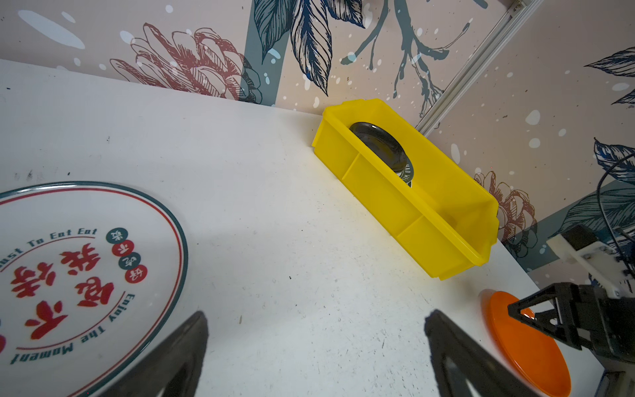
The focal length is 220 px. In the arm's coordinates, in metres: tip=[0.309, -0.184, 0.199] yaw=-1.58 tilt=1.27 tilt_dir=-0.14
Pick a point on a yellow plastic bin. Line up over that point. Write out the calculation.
Yellow plastic bin: at (442, 219)
Where the gripper would land: (238, 384)
Gap right in the picture ≈ 0.256 m
Gap up in the picture ≈ 0.189 m
Picture right, in the arm's axes = (cos(yaw), sin(yaw)) = (cos(-1.58), sin(-1.58)) = (-0.009, -1.000)
Picture up, in the arm's axes = (-sin(yaw), cos(yaw)) = (1.000, -0.009)
Move = gap right * picture right + gap up * picture up = 0.256 * (-0.009, -1.000) + 0.189 * (1.000, -0.009) = (0.187, -0.258) m
Target = tip + move = (0.309, -0.184) + (0.187, -0.258) = (0.496, -0.442) m
Length of the move = sqrt(0.187^2 + (-0.258)^2) = 0.319 m
Lined up already (within 0.02 m)? 0.319 >= 0.02, so no
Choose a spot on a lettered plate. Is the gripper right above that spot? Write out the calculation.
Lettered plate: at (93, 247)
Where the gripper would land: (238, 384)
Gap right in the picture ≈ -0.171 m
Gap up in the picture ≈ 0.098 m
Picture right, in the arm's axes = (cos(yaw), sin(yaw)) = (cos(-1.58), sin(-1.58)) = (-0.009, -1.000)
Picture up, in the arm's axes = (-sin(yaw), cos(yaw)) = (1.000, -0.009)
Move = gap right * picture right + gap up * picture up = -0.171 * (-0.009, -1.000) + 0.098 * (1.000, -0.009) = (0.100, 0.170) m
Target = tip + move = (0.309, -0.184) + (0.100, 0.170) = (0.409, -0.014) m
Length of the move = sqrt(0.100^2 + 0.170^2) = 0.197 m
Lined up (within 0.02 m)? 0.197 >= 0.02, so no
